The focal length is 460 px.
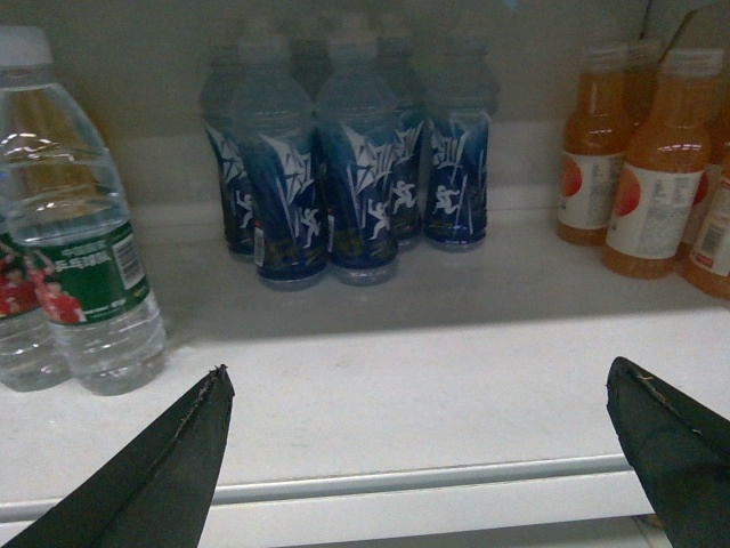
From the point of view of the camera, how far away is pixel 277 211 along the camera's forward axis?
401mm

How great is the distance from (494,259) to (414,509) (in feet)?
0.956

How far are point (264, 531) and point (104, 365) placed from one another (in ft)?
0.503

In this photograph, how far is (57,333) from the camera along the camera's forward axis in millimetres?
287

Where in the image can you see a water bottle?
(80,252)

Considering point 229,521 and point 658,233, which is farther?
point 658,233

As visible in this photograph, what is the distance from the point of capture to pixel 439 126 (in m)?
0.440

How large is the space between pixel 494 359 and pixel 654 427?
0.263m

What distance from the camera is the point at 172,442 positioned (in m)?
0.075

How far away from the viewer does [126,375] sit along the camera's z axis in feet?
1.021

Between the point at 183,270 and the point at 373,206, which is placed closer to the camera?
the point at 373,206

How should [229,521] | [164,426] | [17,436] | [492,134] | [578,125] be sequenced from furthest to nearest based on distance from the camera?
[492,134]
[578,125]
[17,436]
[229,521]
[164,426]

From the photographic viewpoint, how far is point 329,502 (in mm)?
249

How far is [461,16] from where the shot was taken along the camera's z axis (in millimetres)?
444

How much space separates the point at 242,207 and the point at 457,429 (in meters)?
0.306

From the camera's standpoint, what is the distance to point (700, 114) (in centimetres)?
37.9

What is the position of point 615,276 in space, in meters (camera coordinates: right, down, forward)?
(0.234, -0.008, 0.446)

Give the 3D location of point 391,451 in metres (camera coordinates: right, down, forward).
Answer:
(0.009, 0.099, 0.273)
